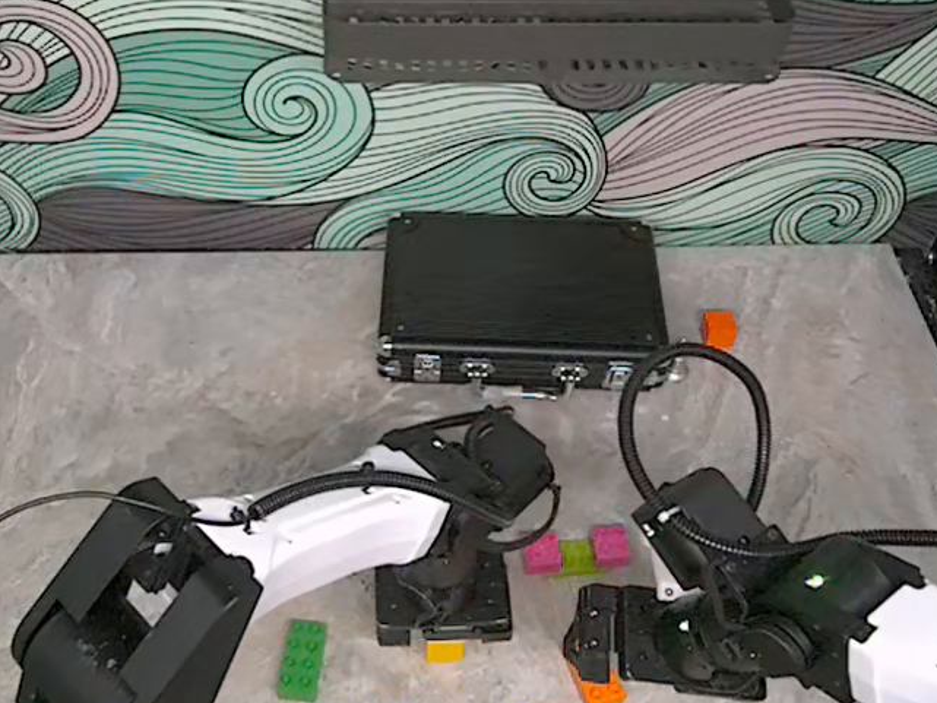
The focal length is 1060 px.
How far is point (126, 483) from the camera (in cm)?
104.9
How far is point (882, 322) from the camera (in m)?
1.179
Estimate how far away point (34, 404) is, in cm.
110.1
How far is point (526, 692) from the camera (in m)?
0.907
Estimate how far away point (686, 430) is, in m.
1.082
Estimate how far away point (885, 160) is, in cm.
118.6
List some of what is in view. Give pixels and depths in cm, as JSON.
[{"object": "dark green long lego brick", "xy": [306, 652], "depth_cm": 91.0}]
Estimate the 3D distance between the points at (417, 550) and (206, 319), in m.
0.594
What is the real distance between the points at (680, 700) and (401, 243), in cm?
55.7
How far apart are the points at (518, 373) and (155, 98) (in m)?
0.480
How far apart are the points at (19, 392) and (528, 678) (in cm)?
59.5
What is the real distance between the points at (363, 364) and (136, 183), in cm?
35.4
